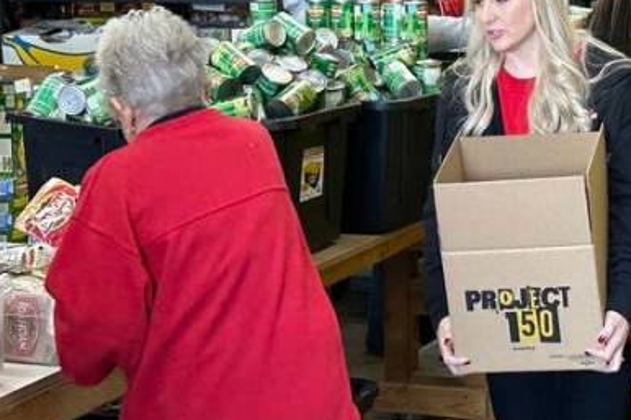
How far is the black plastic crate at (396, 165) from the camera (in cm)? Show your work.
Edge pixels: (393, 99), (385, 233)
True size ≈ 32.5 cm
Size in the image = √((393 - 385)² + (233 - 99)²) = 134 px
Focal length ≈ 1750 px
Distance = focal length · true size / size in the image = 1750 · 32.5 / 134 = 424.4 cm
